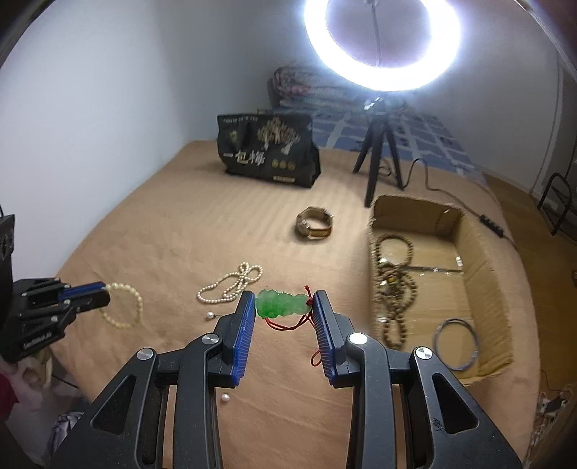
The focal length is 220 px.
Operator: Which sits further from the lens, the spot at pixel (155, 224) or the spot at pixel (461, 331)?
Robot: spot at pixel (155, 224)
Operator: Estimate the distance from the camera to the spot at pixel (297, 380). Give it in centimetres. Round it.
Robot: 20
Operator: Next, the distance between the spot at pixel (471, 236) and the spot at pixel (297, 380). Give it in centimetres. Round it.
Robot: 31
Operator: camera to the spot at pixel (112, 174) distance pls
Give it in centimetres. Round it.
Robot: 44
Operator: Identify whichever of the spot at pixel (261, 189) and the spot at pixel (362, 79) lies farther from the camera.
Robot: spot at pixel (261, 189)
Operator: how far is the spot at pixel (155, 224) from the spot at pixel (261, 189) in real life
Give it in centimetres. Round it.
Robot: 23
Operator: what depth is the spot at pixel (471, 236) at
Give it in centimetres. Round it.
Robot: 24
